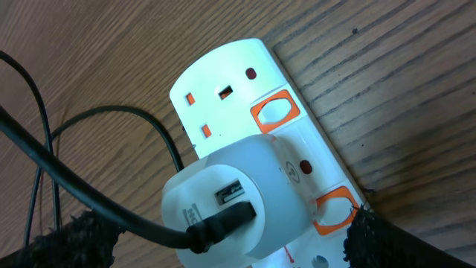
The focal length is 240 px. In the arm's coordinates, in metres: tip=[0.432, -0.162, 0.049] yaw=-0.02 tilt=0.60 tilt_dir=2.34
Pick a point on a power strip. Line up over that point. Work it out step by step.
Power strip: at (236, 99)
Going straight down, the gripper lands at: (235, 221)
Offset right in the image ≈ -0.015 m
Offset up in the image ≈ 0.052 m
Image right, in the arm's axes = (cos(yaw), sin(yaw)) = (cos(-0.02), sin(-0.02)) = (1.000, -0.020)
Image up, in the arm's axes = (-sin(yaw), cos(yaw)) = (0.020, 1.000)
Move = offset right × image right + offset up × image up = -0.015 × (1.000, -0.020) + 0.052 × (0.020, 1.000) = (-0.014, 0.052) m
Target = tip + move = (0.432, -0.162) + (-0.014, 0.052) = (0.418, -0.110) m
Distance to move = √((-0.014)² + 0.052²) = 0.054 m
Already lined up (within 0.02 m)? 0.054 ≥ 0.02, so no
